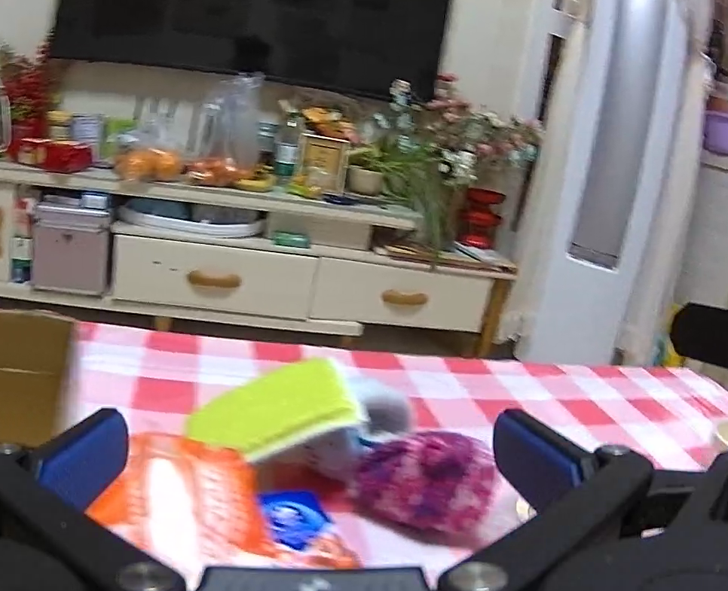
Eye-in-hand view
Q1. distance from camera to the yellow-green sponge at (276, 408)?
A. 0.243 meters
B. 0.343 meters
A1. B

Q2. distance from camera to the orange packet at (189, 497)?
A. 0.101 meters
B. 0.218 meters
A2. B

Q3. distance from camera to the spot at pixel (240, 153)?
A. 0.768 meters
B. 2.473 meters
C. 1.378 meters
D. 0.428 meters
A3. C

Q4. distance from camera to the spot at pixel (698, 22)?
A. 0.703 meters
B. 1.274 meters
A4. B

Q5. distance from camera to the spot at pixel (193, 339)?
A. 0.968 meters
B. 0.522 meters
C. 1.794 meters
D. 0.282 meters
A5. B

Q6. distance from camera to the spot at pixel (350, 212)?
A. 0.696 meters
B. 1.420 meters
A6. B

